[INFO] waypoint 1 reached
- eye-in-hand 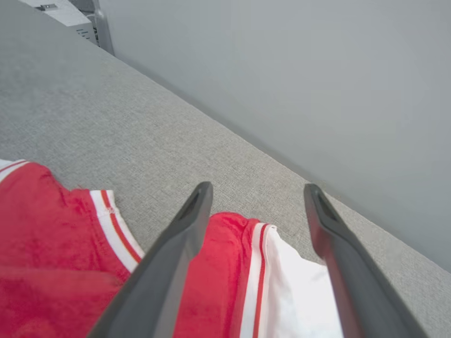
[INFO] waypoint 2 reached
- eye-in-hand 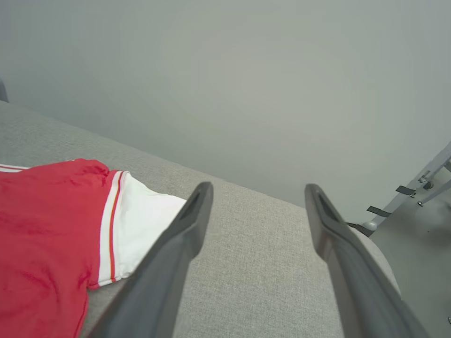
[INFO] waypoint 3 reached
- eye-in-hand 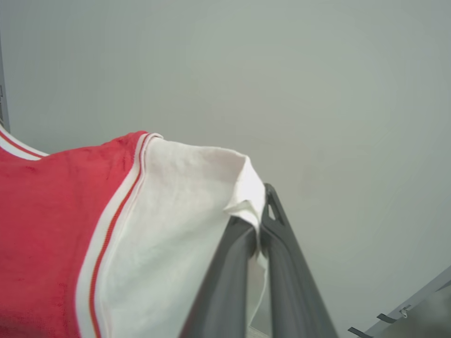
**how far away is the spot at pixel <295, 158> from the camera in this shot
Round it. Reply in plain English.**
From where the picture was taken, the spot at pixel <295, 158> is about 44cm away.

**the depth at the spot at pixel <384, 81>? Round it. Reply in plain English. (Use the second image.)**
Relative to the camera, the spot at pixel <384, 81> sits at a depth of 42cm.

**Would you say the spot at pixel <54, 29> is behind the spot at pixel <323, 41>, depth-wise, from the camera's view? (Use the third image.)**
yes

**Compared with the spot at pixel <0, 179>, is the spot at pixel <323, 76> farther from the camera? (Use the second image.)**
yes

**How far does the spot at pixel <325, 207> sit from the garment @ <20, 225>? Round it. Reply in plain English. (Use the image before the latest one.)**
A string stretched from the garment @ <20, 225> to the spot at pixel <325, 207> would measure 31cm.

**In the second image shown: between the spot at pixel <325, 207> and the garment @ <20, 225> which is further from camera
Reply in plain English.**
For the spot at pixel <325, 207> versus the garment @ <20, 225>, the deeper object is the garment @ <20, 225>.

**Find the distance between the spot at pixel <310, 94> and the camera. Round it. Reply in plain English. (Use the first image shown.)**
The estimated depth of the spot at pixel <310, 94> from the camera is 39cm.

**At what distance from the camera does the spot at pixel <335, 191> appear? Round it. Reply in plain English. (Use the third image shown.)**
From the lens, the spot at pixel <335, 191> is about 43cm away.

